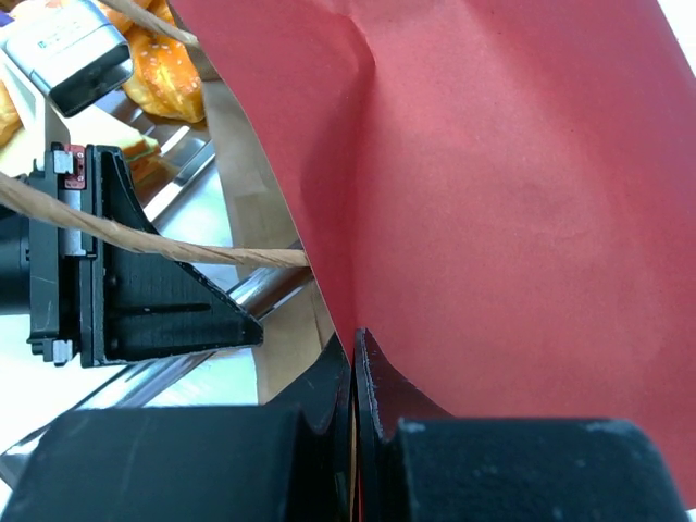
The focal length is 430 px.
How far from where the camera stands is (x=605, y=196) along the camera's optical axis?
23.8cm

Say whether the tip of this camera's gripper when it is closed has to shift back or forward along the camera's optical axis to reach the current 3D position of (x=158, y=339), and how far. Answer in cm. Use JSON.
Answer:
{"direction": "forward", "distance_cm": 6.0}

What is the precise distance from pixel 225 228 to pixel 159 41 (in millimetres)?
154

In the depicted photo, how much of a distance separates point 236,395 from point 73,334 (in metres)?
0.141

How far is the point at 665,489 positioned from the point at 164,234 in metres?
0.351

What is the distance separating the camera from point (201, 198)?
338 mm

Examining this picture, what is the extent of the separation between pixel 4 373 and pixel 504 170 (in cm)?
38.2

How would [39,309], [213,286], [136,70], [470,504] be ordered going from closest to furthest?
[470,504] < [39,309] < [213,286] < [136,70]

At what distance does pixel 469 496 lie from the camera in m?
0.030

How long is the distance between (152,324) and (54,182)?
76mm

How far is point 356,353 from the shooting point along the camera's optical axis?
0.119m

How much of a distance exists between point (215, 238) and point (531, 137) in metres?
0.233

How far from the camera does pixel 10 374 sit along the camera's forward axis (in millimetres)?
319

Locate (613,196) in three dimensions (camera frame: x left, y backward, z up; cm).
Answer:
(-14.4, -23.7, 4.0)

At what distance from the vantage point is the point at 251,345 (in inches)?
9.34

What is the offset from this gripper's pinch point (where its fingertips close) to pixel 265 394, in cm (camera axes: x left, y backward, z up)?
(5.8, -13.1, -6.5)

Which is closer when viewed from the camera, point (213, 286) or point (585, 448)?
point (585, 448)

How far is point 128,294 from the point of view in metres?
0.202

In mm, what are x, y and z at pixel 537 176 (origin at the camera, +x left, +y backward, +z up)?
(-103, -243, 52)

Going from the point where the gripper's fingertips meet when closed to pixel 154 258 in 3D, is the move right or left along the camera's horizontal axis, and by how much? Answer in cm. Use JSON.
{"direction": "left", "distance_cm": 9.7}

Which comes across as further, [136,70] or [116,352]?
[136,70]

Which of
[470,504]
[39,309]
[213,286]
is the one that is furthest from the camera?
[213,286]

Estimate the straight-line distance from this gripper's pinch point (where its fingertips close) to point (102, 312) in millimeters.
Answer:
121

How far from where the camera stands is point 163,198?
33.6cm

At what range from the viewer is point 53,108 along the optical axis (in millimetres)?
194

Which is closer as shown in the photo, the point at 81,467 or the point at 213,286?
the point at 81,467

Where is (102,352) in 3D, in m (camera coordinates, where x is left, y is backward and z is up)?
(0.113, -0.189, -0.038)
